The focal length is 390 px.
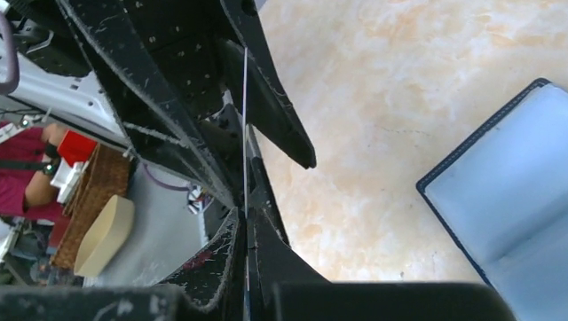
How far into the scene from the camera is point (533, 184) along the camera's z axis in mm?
218

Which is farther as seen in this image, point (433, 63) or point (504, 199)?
point (433, 63)

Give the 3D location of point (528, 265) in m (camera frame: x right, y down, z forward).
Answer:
(0.127, 0.055, 0.205)

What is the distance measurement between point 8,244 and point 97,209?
227.5 cm

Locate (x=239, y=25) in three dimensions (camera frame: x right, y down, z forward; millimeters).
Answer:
(-21, -63, 176)

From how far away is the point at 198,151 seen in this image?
16.0 centimetres

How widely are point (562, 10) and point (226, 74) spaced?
0.224 m

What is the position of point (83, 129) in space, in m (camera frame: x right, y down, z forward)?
(-0.387, -0.059, 0.715)

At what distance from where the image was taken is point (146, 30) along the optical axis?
0.599ft

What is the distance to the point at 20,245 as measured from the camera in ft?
8.287

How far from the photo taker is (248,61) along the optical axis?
17.8 cm

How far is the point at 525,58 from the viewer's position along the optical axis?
26.5cm

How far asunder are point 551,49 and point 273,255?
0.254m

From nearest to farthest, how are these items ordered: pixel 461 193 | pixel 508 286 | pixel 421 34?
1. pixel 508 286
2. pixel 461 193
3. pixel 421 34

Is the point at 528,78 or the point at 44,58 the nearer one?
the point at 528,78

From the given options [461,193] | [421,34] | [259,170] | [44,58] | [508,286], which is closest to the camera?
[508,286]

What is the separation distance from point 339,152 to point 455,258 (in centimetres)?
15.2

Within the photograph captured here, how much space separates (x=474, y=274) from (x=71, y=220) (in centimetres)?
79.4

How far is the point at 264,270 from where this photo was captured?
85mm

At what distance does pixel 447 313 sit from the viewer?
0.108 ft

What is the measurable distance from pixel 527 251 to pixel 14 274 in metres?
3.044

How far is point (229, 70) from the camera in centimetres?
20.4

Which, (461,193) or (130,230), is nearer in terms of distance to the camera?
(461,193)
